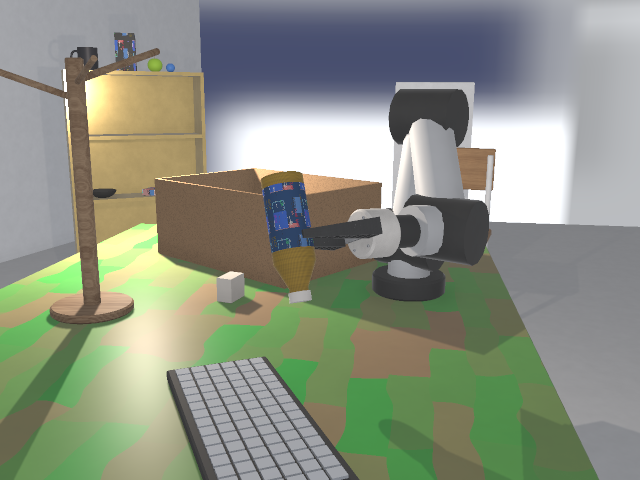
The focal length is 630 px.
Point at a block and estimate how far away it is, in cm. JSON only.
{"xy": [230, 287], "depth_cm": 108.5}
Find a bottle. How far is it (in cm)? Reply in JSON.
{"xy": [289, 232], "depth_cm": 82.7}
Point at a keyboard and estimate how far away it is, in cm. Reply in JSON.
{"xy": [251, 425], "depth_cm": 65.6}
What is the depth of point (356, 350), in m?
0.895
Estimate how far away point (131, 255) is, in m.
1.413
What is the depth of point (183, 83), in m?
3.177
